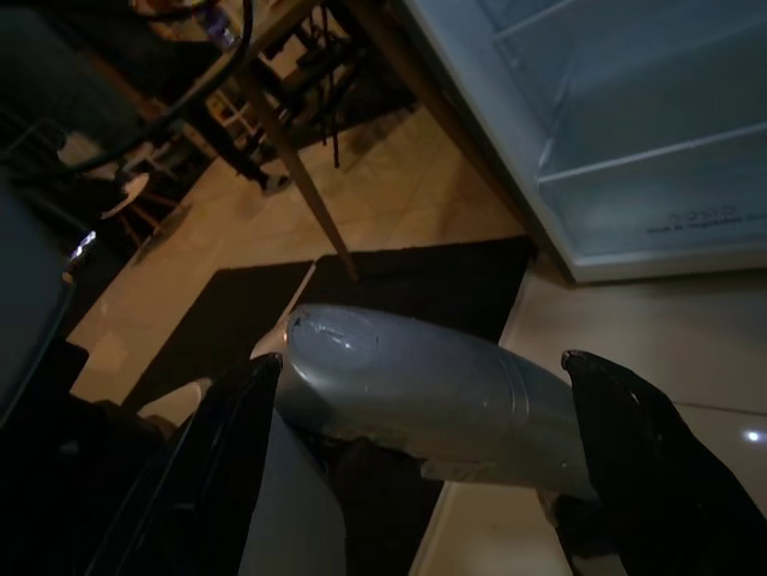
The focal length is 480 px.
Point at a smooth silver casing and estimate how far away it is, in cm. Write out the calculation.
Position in the image: (420, 389)
Edges: (414, 457), (456, 331)
Span in the image = √((456 − 414)² + (457 − 331)²) = 133 px
True span ≈ 8.7 cm
Distance = focal length × true span / span in the image = 480 × 8.7 / 133 = 31.4 cm
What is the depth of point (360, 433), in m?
0.29
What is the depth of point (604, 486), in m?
0.09
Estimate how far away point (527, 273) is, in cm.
106.9
